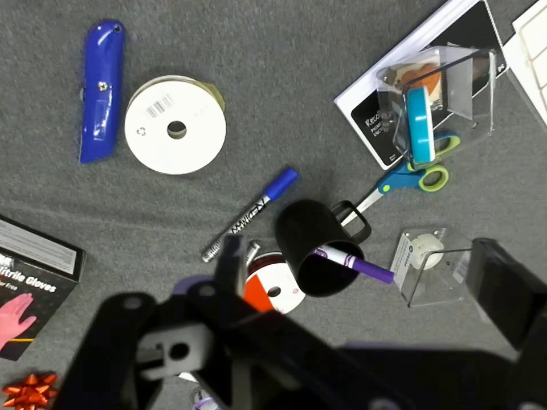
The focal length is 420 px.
To push the white disc at (176,148) toward the black mug at (307,228), which side of the white disc at (176,148) does my hand go on, right or left, from the camera's view?
Answer: left
A point further along the ray from the white disc at (176,148) past the black mug at (307,228) lies on which side of the black mug at (307,228), right or left?
Answer: right
Reading the image from its top edge downward, does the black mug at (307,228) come before the white disc at (176,148)?
Answer: no
